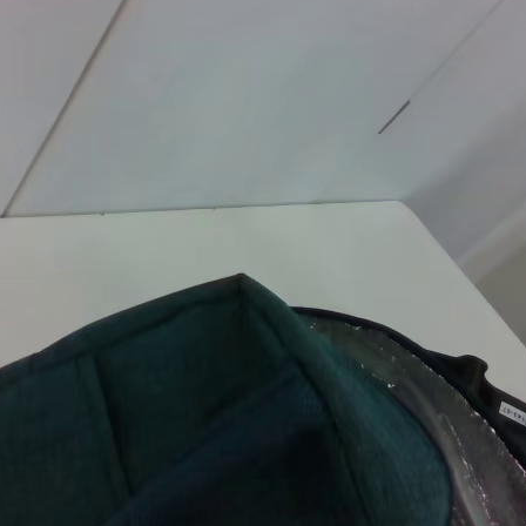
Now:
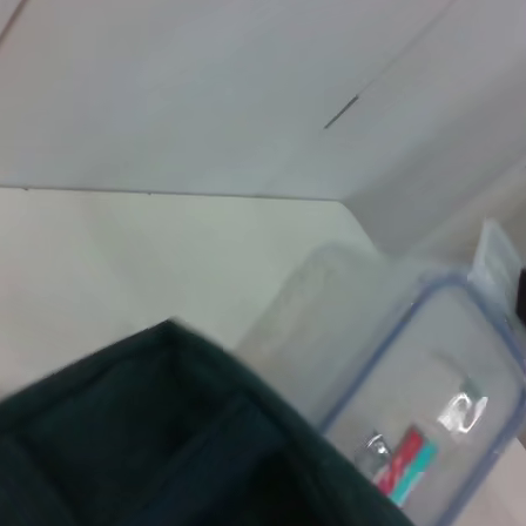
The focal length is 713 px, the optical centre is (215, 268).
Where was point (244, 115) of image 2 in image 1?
[297, 131]
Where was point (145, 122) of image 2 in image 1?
[205, 146]
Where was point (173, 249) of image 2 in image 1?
[236, 259]
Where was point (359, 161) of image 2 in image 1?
[415, 161]
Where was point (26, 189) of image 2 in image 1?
[102, 213]
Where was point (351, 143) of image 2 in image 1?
[405, 146]
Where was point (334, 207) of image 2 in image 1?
[393, 206]
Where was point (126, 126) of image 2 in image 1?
[188, 151]
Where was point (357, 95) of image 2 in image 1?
[407, 102]
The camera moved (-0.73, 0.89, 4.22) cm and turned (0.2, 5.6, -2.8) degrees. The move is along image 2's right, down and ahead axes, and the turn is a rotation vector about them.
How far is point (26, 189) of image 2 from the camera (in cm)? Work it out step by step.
In image 1: (102, 213)
Lens distortion: small
Corrected for the turn = (102, 213) rotated by (-0.2, -5.6, 2.8) degrees = (32, 207)
Shift in y = 207 - 189 = 18 px
Pixels from centre = 207 - 268 = -61 px
Depth = (focal length * move down - pixels from centre * move ahead) / shift = (713 * 0.89 - (-61) * 4.22) / 18 = (634.57 - (-257.42)) / 18 = 891.99 / 18 = 49.6 cm
